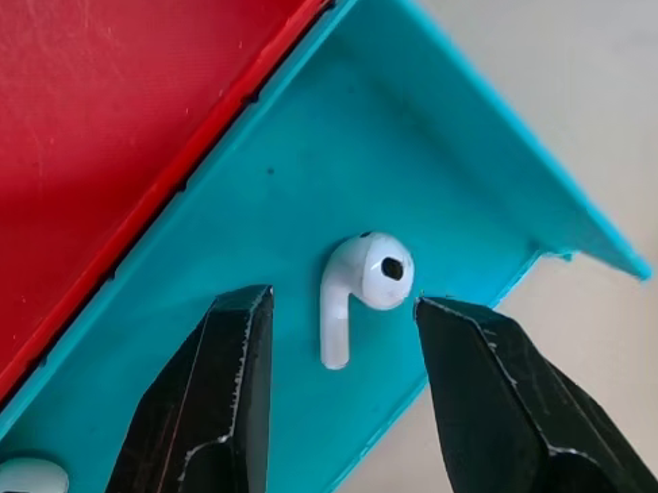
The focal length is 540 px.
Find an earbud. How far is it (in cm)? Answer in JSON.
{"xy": [372, 268], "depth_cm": 11.0}
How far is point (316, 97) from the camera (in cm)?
10.7
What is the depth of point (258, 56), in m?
0.090
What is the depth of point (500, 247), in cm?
13.0
